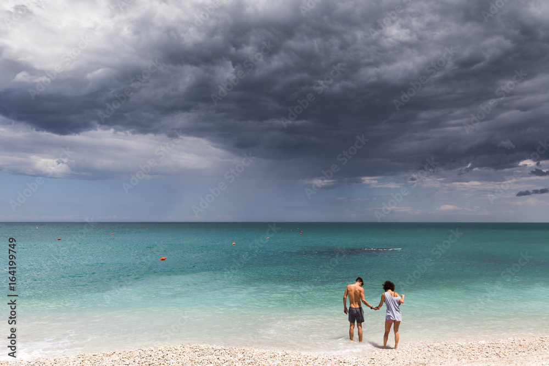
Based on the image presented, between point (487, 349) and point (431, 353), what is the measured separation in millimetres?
2049

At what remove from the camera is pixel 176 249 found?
177 feet

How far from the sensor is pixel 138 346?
11258mm

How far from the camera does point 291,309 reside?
16328 millimetres

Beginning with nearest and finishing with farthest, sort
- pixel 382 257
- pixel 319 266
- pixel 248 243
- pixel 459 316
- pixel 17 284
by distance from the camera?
pixel 459 316, pixel 17 284, pixel 319 266, pixel 382 257, pixel 248 243

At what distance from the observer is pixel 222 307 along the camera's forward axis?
16.9 meters

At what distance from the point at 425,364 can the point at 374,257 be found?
32.5 meters

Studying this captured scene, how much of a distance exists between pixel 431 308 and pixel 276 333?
8.83 metres

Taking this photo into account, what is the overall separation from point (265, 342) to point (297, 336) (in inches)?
52.8

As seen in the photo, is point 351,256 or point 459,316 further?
point 351,256

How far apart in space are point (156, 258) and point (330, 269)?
910 inches

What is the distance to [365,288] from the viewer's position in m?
21.9

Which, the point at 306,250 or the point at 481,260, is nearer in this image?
the point at 481,260

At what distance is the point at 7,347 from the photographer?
1102cm

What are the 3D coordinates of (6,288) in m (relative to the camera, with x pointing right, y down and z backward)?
(-17.85, 7.01, -21.30)

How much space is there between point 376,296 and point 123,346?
46.5ft

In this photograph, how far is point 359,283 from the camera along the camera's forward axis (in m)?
11.6

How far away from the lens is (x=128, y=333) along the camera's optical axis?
41.5 feet

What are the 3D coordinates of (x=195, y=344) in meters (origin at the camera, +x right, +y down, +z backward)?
(-2.71, 5.53, -10.92)

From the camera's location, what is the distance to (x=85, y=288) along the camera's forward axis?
21766mm

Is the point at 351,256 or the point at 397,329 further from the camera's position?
the point at 351,256

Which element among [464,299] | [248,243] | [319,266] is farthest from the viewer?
[248,243]

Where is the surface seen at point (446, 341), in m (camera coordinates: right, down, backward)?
(6.37, 5.87, -11.88)
